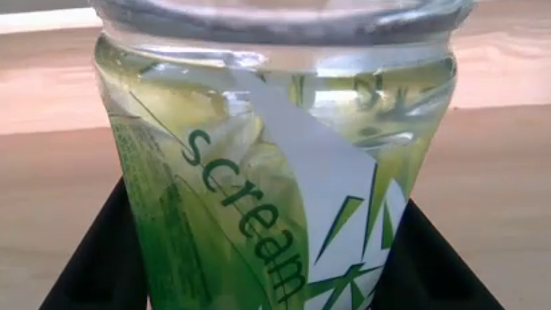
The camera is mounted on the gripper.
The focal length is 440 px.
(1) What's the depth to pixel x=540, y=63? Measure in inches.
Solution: ~20.1 inches
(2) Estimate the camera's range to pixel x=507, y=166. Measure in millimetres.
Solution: ~442 millimetres
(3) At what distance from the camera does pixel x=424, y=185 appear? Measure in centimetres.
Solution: ~41.4 centimetres
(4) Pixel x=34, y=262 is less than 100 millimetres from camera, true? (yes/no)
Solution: no
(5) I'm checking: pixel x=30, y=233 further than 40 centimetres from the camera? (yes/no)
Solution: no
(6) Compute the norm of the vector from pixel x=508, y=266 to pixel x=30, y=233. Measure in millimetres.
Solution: ~373 millimetres
